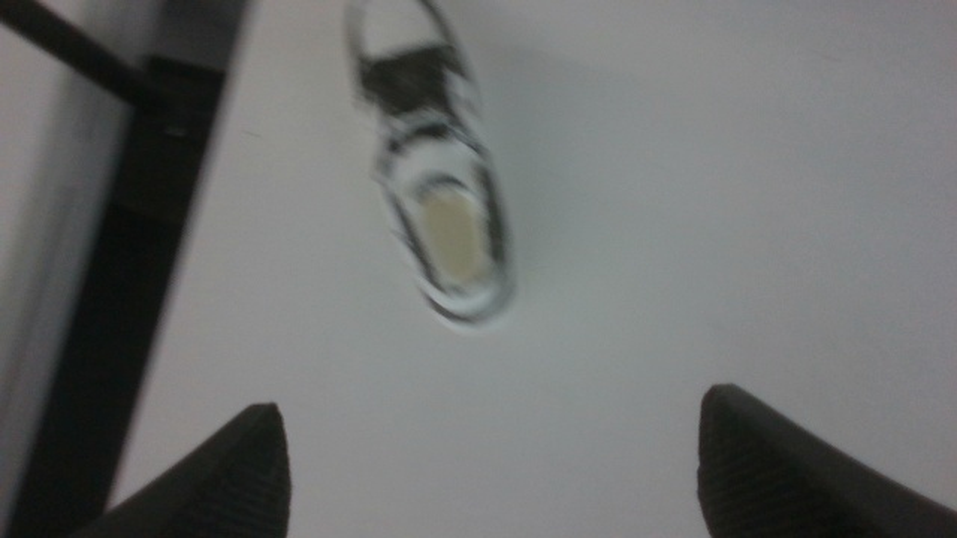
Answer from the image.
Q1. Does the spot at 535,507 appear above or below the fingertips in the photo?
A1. below

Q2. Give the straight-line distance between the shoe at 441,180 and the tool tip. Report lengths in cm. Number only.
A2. 18.6

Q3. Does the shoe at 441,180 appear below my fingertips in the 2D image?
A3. no

